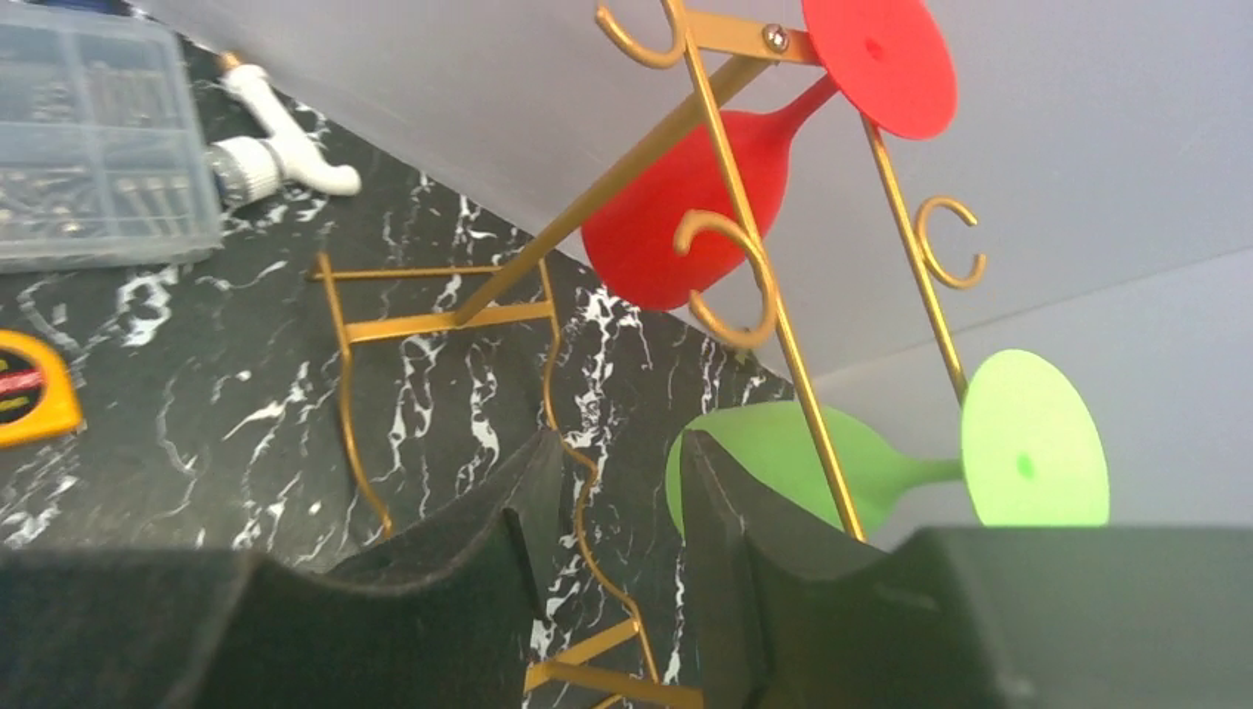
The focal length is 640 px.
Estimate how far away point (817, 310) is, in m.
0.578
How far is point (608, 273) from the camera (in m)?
0.329
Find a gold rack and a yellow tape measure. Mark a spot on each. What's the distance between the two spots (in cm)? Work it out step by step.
Gold rack: at (758, 45), depth ≈ 19.4 cm
Yellow tape measure: at (40, 412), depth ≈ 30.9 cm
Difference across the image ≈ 34.8 cm
Depth difference = 30.9 - 19.4 = 11.5 cm
Distance = sqrt(difference across the image^2 + depth difference^2) = sqrt(34.8^2 + 11.5^2) = 36.7 cm
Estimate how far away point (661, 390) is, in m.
0.576
